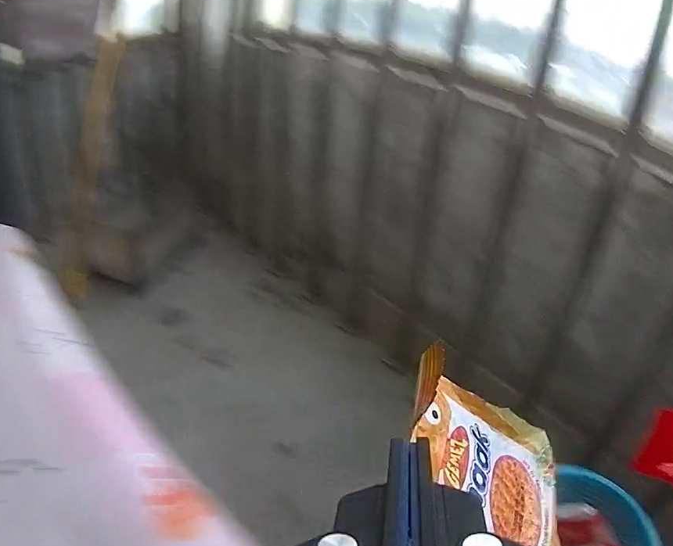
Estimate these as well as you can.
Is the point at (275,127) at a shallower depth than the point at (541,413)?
no
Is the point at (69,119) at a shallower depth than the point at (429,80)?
no
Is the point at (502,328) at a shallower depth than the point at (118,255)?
yes
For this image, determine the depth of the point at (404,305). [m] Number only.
1.131
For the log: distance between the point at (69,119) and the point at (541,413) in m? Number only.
1.584
